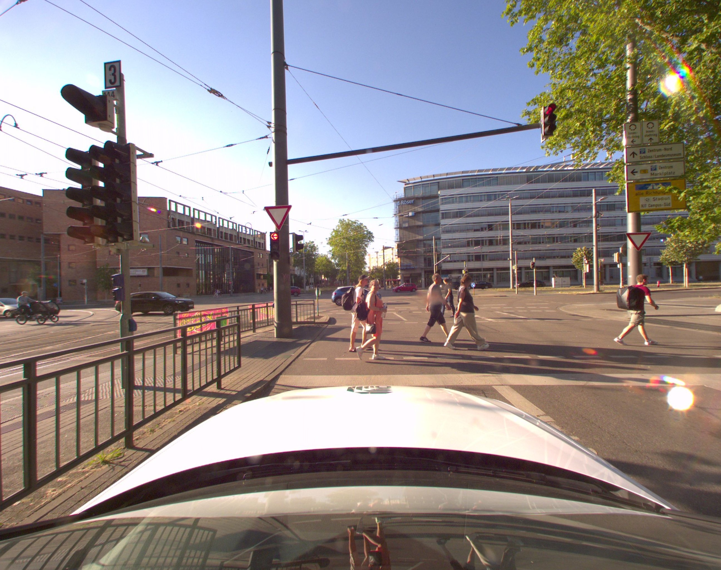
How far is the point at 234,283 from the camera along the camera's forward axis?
70.5m

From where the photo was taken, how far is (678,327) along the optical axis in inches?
339

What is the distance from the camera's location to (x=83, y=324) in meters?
14.1

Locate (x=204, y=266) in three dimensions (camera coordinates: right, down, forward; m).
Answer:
(-37.90, -3.92, 63.35)

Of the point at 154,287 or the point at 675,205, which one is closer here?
the point at 675,205

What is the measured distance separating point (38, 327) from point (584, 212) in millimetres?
78992

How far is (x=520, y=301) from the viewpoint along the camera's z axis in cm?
1969

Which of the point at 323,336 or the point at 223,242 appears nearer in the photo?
the point at 323,336

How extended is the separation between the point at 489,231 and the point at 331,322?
56.8 metres

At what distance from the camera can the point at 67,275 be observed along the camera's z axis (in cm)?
5126

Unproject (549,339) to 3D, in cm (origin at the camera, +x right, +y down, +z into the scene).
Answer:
(495, 148, 726)

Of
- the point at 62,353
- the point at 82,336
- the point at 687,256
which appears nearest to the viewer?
the point at 62,353

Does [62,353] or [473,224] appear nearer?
[62,353]

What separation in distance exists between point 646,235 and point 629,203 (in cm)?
145

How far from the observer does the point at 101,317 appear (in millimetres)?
17597

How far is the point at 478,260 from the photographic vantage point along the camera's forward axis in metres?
59.5

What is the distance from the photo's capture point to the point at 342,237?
6690 centimetres

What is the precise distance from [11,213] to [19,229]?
9.59 ft

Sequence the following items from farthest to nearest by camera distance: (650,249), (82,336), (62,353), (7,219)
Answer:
(650,249) → (7,219) → (82,336) → (62,353)

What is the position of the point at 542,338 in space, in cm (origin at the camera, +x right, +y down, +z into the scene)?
(477, 147, 730)

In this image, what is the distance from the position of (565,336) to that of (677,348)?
82.0 inches

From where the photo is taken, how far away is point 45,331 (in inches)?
463

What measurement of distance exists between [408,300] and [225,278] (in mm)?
51904
